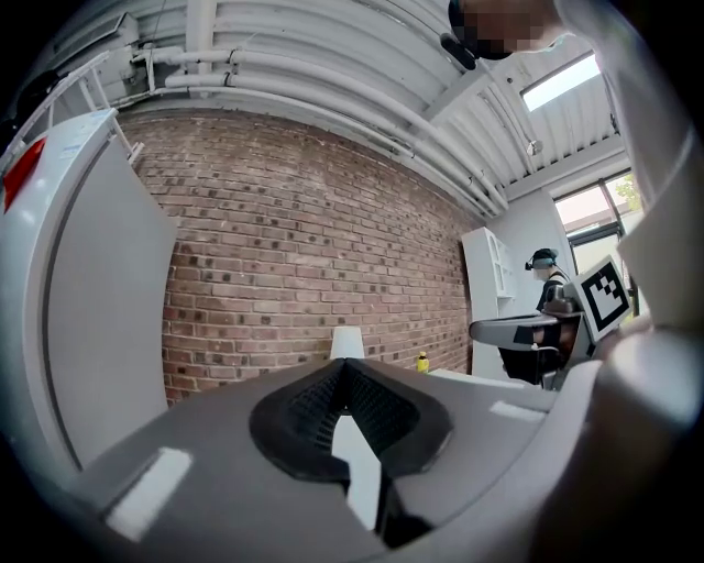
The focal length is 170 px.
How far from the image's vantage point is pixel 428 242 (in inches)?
51.54

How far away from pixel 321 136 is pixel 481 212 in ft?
8.848

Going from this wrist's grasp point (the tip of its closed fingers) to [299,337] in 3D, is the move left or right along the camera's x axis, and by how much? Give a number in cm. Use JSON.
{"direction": "left", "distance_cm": 23.5}

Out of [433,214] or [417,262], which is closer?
[417,262]

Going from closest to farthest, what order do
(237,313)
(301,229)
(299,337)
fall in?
(237,313)
(299,337)
(301,229)

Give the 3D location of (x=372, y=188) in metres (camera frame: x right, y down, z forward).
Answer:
(0.169, -0.674, 1.120)

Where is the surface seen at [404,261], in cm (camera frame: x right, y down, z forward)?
(38.3, -13.5, 112.1)

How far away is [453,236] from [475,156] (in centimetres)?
129.7

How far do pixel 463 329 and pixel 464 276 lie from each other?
545mm

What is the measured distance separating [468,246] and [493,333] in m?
1.732

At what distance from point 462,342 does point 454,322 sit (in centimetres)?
24.5

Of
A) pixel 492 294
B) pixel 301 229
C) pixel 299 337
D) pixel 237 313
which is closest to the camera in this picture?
pixel 237 313

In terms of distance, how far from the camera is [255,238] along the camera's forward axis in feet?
2.313

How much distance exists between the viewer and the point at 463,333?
1.365 meters

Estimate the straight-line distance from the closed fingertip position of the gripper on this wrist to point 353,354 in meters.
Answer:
0.586

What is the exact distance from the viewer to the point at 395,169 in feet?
4.356

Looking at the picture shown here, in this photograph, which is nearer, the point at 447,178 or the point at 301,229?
the point at 301,229

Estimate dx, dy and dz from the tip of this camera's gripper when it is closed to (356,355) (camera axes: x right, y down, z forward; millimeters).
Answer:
(23, 257, 536)

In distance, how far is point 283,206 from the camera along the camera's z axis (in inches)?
31.12

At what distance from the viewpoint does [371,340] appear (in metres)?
0.891

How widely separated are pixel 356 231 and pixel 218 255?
74.2cm

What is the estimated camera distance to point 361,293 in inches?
35.98

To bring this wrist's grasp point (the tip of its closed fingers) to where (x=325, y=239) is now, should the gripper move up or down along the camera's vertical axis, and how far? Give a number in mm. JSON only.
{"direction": "up", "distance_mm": 275}

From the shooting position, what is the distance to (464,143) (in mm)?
1418

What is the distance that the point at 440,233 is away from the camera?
1.443 m

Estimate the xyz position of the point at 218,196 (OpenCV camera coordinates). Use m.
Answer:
(-0.645, -0.416, 0.641)

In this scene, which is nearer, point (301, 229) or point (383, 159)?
point (301, 229)
